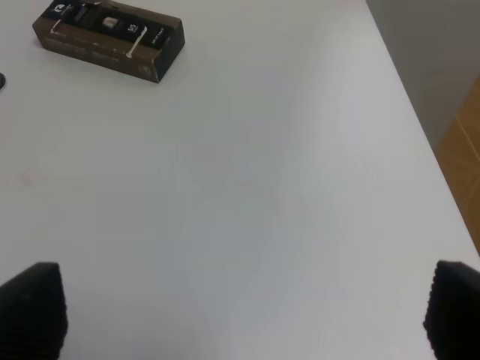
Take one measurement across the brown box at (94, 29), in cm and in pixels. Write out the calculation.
True size ≈ 15.5 cm
Edge pixels: (42, 14), (178, 54)
Apparent size = sqrt((178 - 42)^2 + (54 - 14)^2) = 142 px
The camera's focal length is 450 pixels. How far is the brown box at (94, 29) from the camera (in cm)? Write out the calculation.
Depth = focal length * true size / apparent size = 450 * 15.5 / 142 = 49.1 cm
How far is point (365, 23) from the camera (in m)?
0.54
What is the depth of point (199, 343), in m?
0.33
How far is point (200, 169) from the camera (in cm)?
41.8
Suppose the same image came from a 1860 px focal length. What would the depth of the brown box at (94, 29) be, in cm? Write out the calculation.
Depth = focal length * true size / apparent size = 1860 * 15.5 / 142 = 203.0 cm
